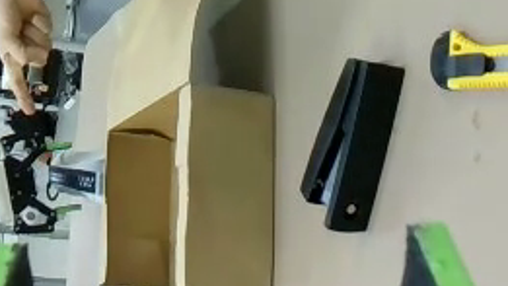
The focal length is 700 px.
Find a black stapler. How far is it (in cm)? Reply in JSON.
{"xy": [355, 131], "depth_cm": 46.6}
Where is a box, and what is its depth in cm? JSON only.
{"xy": [191, 199], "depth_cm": 57.6}
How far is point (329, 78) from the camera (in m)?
0.557
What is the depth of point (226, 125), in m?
0.608
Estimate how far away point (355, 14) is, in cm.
53.7
